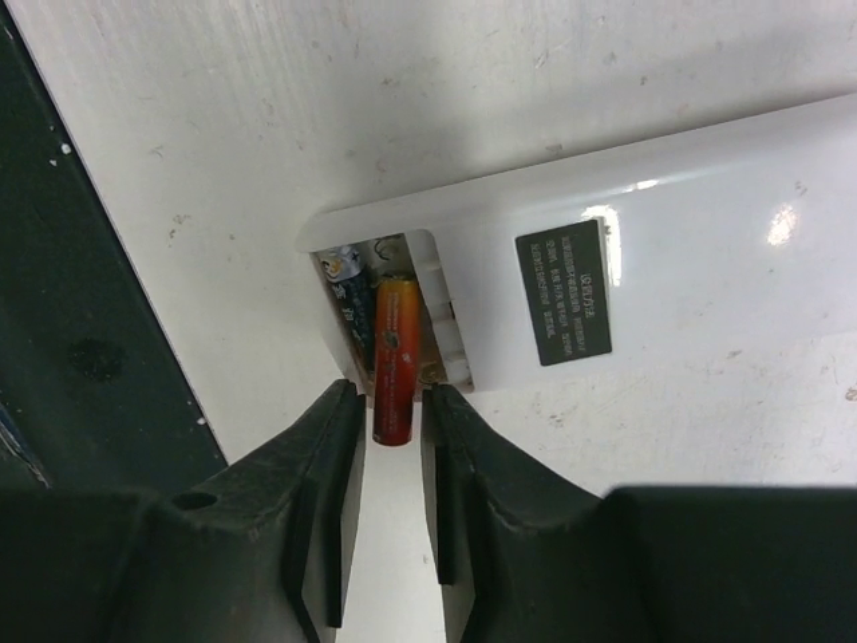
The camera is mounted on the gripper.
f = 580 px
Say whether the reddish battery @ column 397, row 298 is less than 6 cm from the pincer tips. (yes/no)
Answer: Yes.
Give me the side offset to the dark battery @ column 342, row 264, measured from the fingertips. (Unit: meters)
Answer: Left by 0.010 m.
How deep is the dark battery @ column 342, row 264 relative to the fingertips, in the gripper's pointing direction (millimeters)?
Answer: 11 mm.
